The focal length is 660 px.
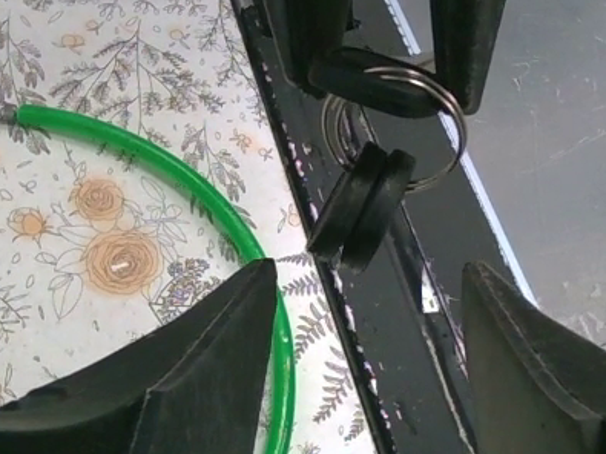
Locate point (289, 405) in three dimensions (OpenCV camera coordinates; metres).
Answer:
(-0.006, 0.094, 0.358)

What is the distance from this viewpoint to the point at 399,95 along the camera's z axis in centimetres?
9.7

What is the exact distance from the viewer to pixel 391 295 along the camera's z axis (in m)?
0.41

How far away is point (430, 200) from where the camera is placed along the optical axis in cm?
44.4

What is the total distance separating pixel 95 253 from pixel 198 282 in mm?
59

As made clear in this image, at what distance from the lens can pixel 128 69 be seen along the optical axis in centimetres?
44.4

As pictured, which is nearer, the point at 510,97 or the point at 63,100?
the point at 63,100

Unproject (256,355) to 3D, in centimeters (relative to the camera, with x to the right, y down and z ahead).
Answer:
(-0.8, 2.4, 13.0)

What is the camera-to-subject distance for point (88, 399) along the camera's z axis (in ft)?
0.25

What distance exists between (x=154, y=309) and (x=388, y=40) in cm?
27.0

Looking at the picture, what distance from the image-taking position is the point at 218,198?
403 millimetres

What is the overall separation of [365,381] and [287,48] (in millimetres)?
306

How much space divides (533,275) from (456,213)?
0.07m

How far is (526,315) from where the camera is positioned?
107 mm

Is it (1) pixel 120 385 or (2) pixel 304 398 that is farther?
(2) pixel 304 398

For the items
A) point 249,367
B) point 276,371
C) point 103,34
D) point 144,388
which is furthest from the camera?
point 103,34

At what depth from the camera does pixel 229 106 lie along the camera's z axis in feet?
1.47

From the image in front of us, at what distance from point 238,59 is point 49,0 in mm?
130

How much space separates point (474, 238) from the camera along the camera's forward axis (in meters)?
0.44

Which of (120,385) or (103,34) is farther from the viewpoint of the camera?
(103,34)

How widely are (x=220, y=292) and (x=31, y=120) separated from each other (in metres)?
0.33

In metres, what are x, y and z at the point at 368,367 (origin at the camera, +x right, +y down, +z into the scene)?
(0.039, 0.081, 0.386)

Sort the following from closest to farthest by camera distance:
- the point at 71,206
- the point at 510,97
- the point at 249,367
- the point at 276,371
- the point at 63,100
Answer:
1. the point at 249,367
2. the point at 276,371
3. the point at 71,206
4. the point at 63,100
5. the point at 510,97
